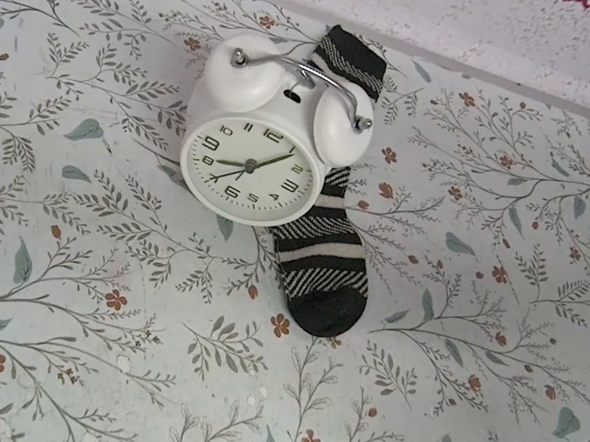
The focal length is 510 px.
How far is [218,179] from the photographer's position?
374mm

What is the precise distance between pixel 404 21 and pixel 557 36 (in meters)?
0.170

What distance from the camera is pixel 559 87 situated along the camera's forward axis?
712 millimetres

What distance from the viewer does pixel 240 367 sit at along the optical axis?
1.183 feet

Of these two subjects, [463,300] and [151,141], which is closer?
[151,141]

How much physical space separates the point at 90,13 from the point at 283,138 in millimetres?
231

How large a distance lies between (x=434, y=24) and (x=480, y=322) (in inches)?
12.78

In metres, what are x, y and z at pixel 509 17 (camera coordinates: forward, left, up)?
(0.631, -0.219, 0.205)

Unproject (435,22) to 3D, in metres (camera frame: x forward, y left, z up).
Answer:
(0.629, -0.144, 0.206)

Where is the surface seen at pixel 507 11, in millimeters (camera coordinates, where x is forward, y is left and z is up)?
(626, -215, 209)

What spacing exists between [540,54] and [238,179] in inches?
18.13

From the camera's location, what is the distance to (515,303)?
1.677 feet

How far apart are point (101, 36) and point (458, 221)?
362 mm

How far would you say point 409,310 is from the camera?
17.78 inches

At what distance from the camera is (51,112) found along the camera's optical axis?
1.221 feet

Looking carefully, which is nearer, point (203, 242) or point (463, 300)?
point (203, 242)

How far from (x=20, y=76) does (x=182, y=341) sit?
23.4cm

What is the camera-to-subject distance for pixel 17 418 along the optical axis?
27.7 centimetres

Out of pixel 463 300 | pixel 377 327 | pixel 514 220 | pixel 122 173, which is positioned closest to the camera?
pixel 122 173

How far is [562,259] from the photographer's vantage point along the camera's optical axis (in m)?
0.564

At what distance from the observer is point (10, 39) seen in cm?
38.1

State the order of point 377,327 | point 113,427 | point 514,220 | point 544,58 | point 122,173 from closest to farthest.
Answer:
1. point 113,427
2. point 122,173
3. point 377,327
4. point 514,220
5. point 544,58
